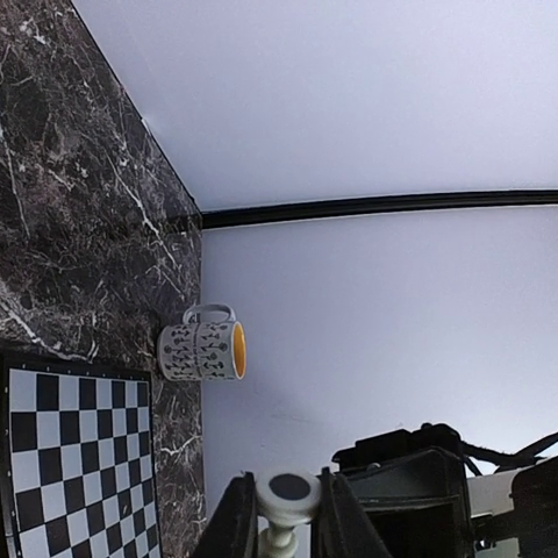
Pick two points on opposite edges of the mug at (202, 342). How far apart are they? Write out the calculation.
Actual size ~ 13.5 cm
Opposite edges: (158, 342), (244, 342)
Apparent size = 244 - 158 = 86 px
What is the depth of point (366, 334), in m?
0.834
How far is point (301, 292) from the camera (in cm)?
88.3
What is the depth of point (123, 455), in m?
0.398
